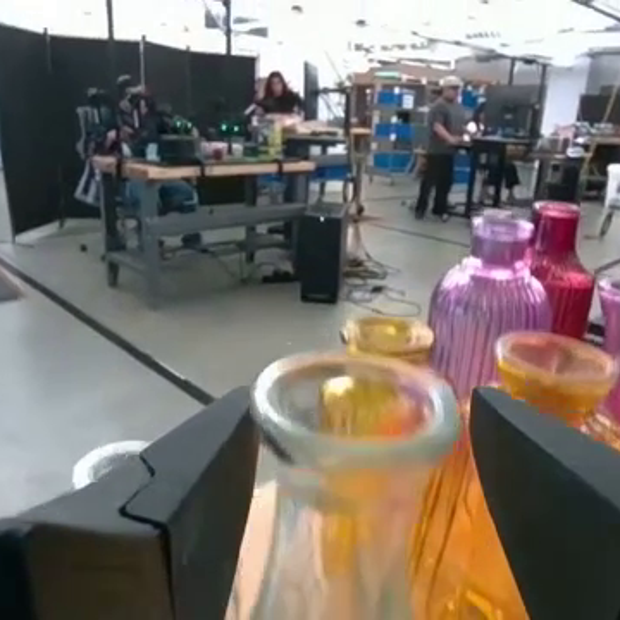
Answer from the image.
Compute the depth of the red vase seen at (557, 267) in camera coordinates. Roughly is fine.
Roughly 13 inches.
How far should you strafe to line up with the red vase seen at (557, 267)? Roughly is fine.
5 inches right or so.
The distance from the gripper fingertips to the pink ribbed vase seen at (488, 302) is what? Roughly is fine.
7 inches.
